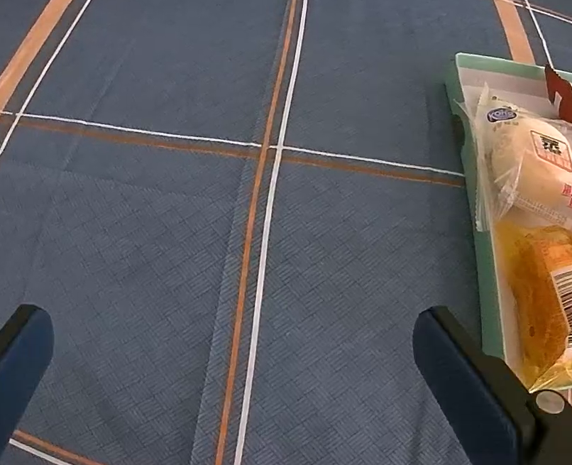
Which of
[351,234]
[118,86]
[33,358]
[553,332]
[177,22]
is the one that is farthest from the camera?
[177,22]

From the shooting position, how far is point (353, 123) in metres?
0.293

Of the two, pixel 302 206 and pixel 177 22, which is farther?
pixel 177 22

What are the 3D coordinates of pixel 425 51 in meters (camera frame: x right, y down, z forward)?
(0.119, -0.145, 0.325)

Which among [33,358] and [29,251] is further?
[29,251]

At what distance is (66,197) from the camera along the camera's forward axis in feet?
0.853

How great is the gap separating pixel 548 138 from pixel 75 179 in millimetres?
305

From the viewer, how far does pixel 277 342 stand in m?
0.235

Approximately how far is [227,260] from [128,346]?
2.99 inches

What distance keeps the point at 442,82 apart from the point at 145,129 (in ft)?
0.748

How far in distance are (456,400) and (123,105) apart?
0.934 feet

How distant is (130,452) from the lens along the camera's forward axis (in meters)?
0.206

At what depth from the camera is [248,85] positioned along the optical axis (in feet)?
0.989

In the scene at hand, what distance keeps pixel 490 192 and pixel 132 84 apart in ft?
0.848

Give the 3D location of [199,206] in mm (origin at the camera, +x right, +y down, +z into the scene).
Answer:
(-53, -16, 264)

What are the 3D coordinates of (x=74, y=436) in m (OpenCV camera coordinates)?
(-0.113, 0.119, 0.205)

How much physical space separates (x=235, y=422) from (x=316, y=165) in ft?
0.536

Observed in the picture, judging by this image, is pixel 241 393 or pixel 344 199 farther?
pixel 344 199

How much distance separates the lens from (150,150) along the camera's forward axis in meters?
0.277

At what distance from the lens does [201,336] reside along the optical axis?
23.4cm

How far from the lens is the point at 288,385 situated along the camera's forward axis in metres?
0.226

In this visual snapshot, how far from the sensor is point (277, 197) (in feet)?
0.880

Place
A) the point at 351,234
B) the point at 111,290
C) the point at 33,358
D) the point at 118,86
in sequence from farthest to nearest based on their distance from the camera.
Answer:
the point at 118,86
the point at 351,234
the point at 111,290
the point at 33,358
